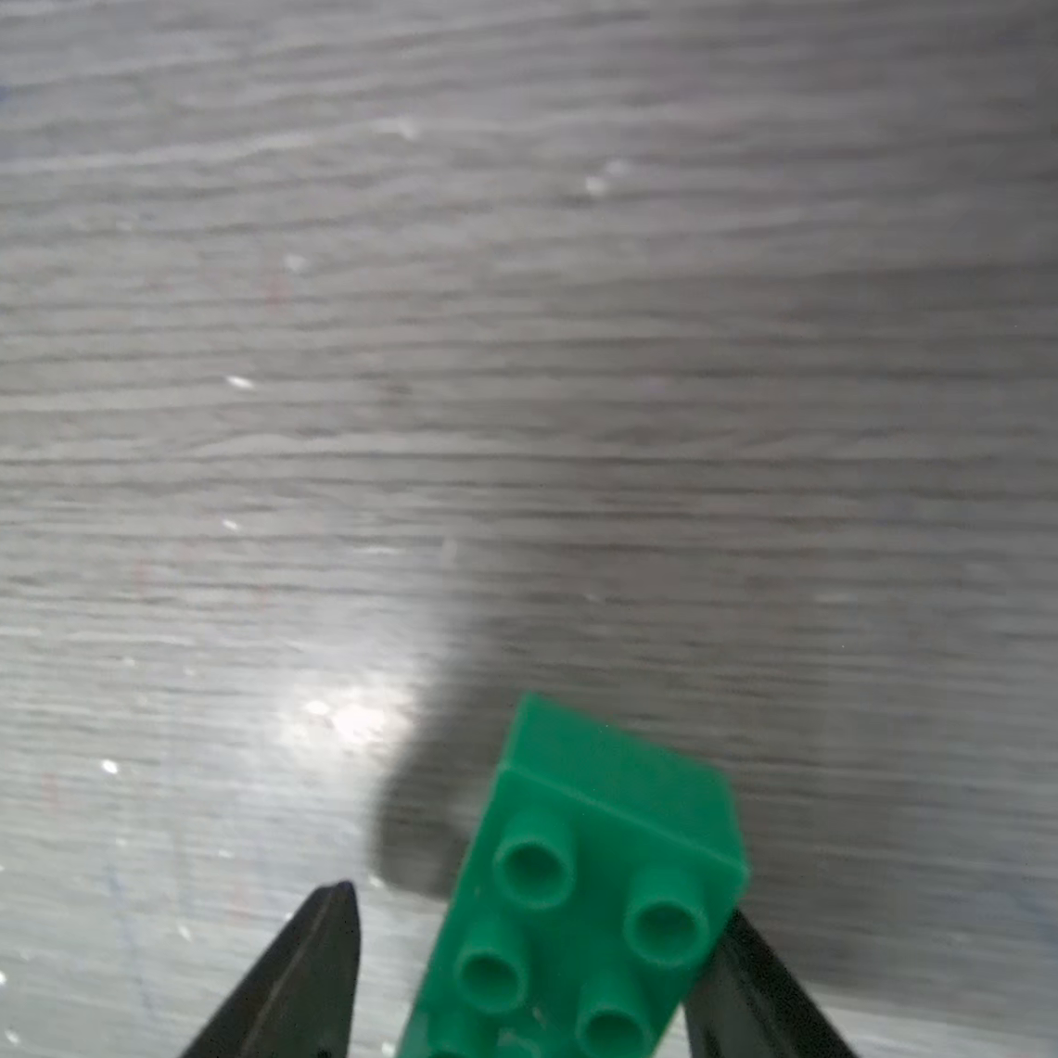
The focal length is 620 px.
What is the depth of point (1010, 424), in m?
0.073
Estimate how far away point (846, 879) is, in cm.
9.0
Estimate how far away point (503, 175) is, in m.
0.075
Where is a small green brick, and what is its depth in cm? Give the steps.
Position in the image: (601, 886)
Opposite edges: (452, 901), (689, 986)
Apparent size = √((689 - 452)² + (986 - 901)²) = 252 px
True size ≈ 3.1 cm
Depth = focal length × true size / apparent size = 620 × 3.1 / 252 = 7.6 cm
